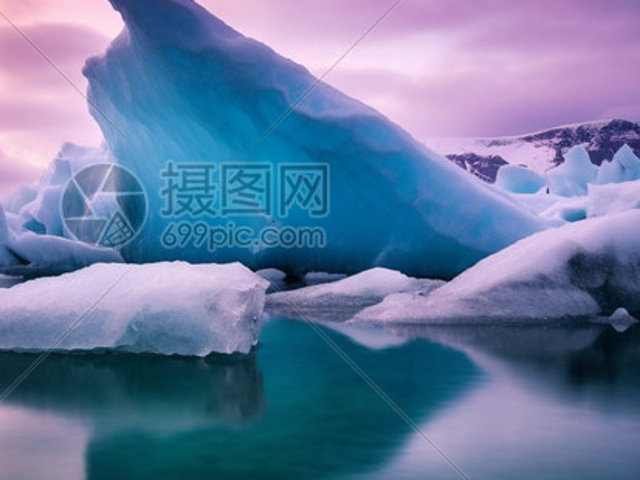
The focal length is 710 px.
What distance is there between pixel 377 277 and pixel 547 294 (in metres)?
1.90

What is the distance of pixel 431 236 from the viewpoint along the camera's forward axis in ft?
32.5

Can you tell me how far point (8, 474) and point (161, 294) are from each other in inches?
80.6

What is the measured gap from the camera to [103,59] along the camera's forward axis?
440 inches

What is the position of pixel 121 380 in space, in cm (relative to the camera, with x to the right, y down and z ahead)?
(-99, 70, 346)

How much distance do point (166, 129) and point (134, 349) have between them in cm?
791

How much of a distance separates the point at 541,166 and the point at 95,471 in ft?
238

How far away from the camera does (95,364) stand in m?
3.85

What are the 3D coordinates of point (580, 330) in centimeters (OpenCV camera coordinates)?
(186, 65, 569)

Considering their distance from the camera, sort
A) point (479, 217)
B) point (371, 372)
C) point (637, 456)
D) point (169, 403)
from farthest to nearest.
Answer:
1. point (479, 217)
2. point (371, 372)
3. point (169, 403)
4. point (637, 456)

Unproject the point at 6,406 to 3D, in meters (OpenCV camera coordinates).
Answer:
(-1.29, 0.69, 2.81)

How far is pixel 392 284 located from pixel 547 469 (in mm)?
5147

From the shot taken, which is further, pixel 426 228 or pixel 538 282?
pixel 426 228

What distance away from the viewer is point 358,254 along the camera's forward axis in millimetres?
10988

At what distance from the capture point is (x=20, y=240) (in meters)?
12.4

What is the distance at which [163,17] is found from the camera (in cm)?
911

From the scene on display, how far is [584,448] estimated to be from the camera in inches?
99.9

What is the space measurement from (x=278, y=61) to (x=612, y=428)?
7.17m

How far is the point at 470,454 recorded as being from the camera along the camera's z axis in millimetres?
2417

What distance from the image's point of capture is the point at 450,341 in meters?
4.97

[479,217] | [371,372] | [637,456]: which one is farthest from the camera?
[479,217]

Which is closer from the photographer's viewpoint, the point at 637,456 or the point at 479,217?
the point at 637,456
